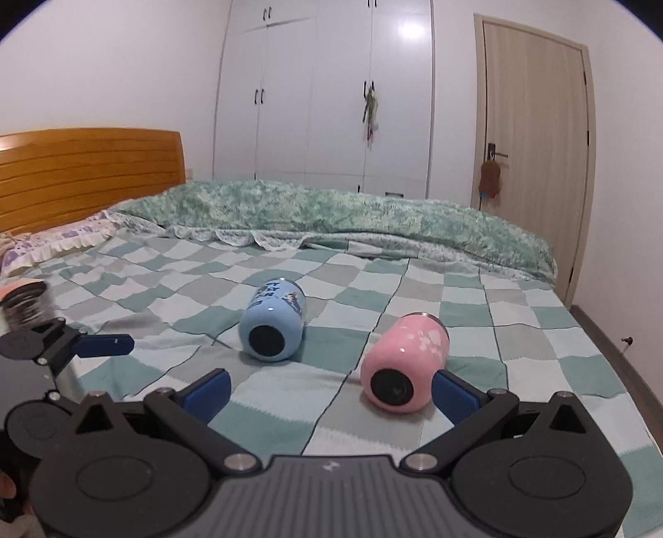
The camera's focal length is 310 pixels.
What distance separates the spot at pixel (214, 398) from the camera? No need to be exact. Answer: 0.1 m
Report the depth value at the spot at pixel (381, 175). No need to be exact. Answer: 1.9 m
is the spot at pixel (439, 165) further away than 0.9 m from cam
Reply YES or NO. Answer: YES
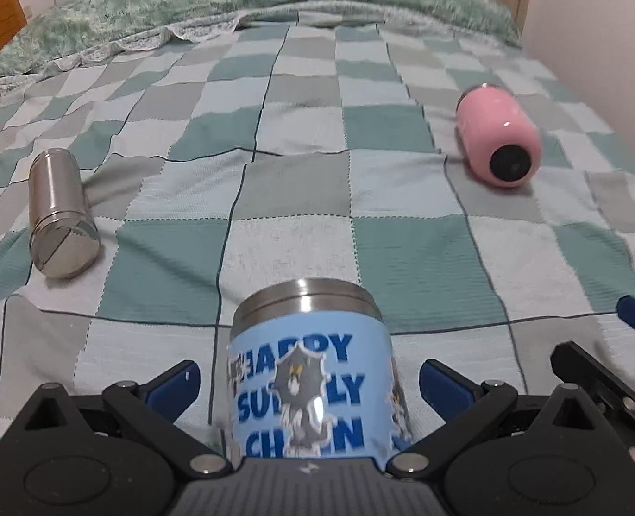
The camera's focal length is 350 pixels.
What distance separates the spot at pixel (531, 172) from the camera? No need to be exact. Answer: 0.3 m
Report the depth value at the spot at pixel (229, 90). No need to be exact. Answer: 0.4 m
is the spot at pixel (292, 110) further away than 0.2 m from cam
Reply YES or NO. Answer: YES
